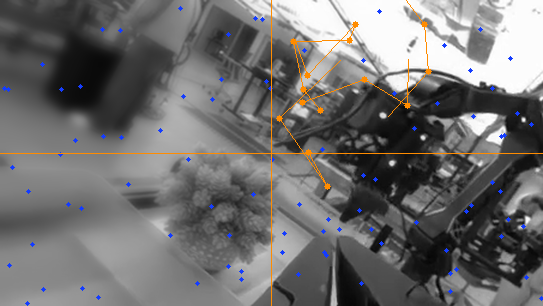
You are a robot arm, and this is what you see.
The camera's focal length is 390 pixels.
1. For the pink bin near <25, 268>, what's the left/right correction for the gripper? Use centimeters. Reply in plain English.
Estimate: 25.2cm to the left.
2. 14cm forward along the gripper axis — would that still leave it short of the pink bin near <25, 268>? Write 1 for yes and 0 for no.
1
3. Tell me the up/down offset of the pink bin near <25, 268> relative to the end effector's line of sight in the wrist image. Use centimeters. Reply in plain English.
Moving 12.3cm down aligns it.
